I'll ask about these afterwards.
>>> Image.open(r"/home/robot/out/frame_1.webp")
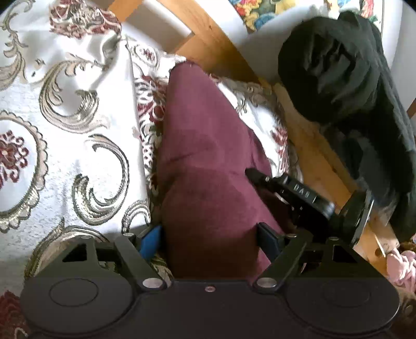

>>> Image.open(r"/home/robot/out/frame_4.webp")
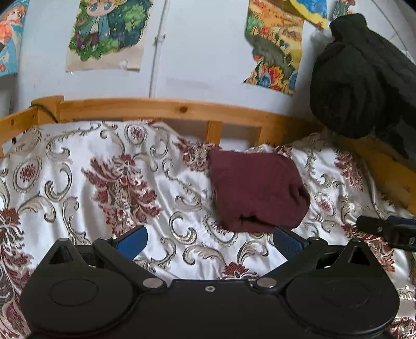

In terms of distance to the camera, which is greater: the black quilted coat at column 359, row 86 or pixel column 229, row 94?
Pixel column 229, row 94.
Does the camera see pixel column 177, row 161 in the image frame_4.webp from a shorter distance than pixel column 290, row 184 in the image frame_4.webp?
No.
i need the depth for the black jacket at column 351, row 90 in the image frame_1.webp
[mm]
299 mm.
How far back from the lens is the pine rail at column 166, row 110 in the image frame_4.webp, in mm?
523 mm.
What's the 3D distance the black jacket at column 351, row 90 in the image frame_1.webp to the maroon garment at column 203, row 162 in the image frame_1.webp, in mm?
370 mm.
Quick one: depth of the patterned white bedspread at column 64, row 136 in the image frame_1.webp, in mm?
110 mm.
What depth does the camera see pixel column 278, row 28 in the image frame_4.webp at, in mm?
540 mm.
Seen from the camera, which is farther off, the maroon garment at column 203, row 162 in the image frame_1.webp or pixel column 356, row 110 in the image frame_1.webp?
Pixel column 356, row 110 in the image frame_1.webp.
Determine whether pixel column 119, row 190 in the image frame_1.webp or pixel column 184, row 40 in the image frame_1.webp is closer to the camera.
Pixel column 119, row 190 in the image frame_1.webp.
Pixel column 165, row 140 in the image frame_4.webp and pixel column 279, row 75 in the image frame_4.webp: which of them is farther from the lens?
Pixel column 279, row 75 in the image frame_4.webp.
